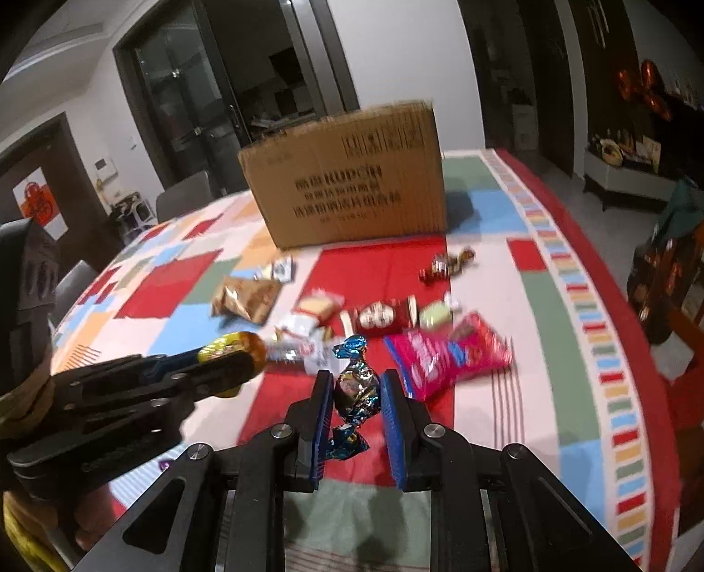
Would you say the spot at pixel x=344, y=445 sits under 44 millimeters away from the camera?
No.
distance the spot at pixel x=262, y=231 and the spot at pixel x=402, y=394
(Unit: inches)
17.6 inches.
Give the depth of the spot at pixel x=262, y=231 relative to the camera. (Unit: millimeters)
481 millimeters.
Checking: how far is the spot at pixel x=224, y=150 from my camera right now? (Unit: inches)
63.1 inches.
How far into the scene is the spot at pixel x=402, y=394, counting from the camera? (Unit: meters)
0.096 meters.
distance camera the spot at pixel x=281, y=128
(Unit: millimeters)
3131 millimeters.
